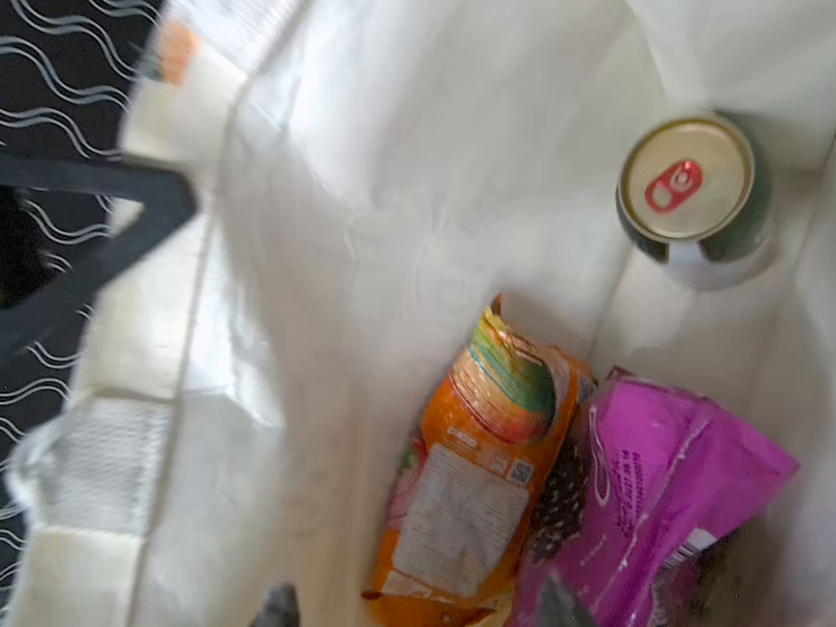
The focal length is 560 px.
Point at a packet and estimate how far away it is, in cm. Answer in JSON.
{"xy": [500, 410], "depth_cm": 28.0}
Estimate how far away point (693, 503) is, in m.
0.205
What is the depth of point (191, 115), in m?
0.184
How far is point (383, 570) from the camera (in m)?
0.275
